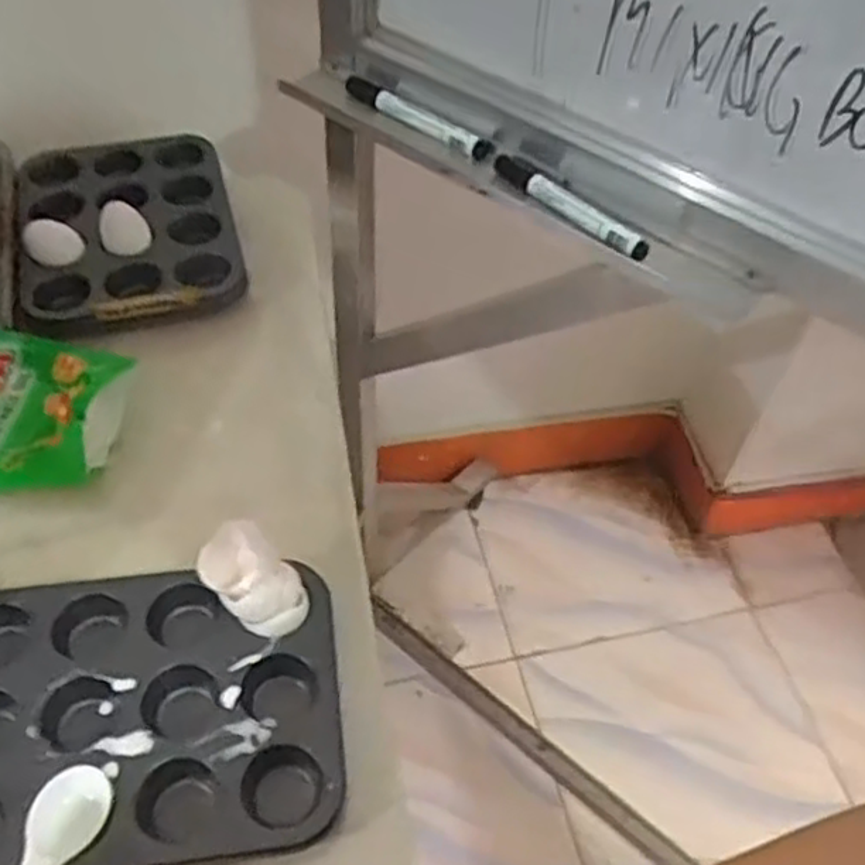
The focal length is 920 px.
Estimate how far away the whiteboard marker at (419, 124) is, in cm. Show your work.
Opposite edges: (345, 81), (490, 155)
True size across the line of sight ≈ 12.6 cm
Size in pixels = √((490 - 345)² + (155 - 81)²) = 163 px
Depth = focal length × true size / size in pixels = 920 × 12.6 / 163 = 71.1 cm
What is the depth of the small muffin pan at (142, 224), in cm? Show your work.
Opposite edges: (11, 237), (239, 237)
True size across the line of sight ≈ 21.1 cm
Size in pixels = 239 - 11 = 228 px
Depth = focal length × true size / size in pixels = 920 × 21.1 / 228 = 85.1 cm
